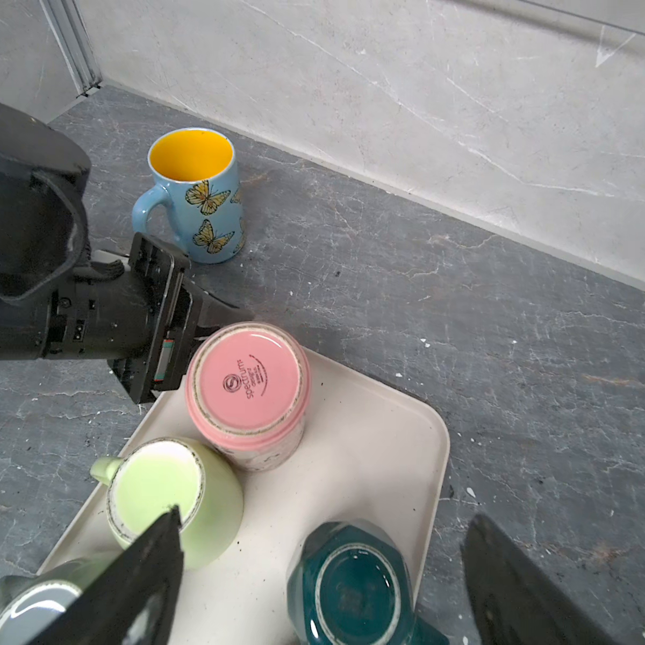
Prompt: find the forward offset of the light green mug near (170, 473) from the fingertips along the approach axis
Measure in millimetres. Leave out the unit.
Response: 98

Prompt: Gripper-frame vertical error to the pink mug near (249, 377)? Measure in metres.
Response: down by 0.05

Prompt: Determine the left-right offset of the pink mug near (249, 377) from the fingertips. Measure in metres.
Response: left by 0.06

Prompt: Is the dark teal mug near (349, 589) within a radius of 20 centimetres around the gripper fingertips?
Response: yep

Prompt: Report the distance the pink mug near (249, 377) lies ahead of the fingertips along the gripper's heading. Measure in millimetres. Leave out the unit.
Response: 142

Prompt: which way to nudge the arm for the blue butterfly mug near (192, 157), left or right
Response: left

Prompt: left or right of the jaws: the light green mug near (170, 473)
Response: left

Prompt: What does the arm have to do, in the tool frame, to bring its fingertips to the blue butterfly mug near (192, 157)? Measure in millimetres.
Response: left by 154, then up by 62, then forward by 368

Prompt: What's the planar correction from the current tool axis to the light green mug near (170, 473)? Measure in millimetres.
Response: left by 99, then down by 90

